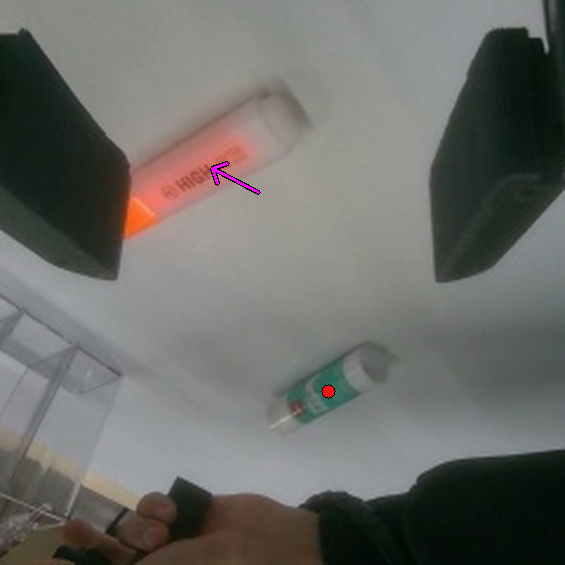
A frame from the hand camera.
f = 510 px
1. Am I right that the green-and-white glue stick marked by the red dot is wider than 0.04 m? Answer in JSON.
{"estimate": false}
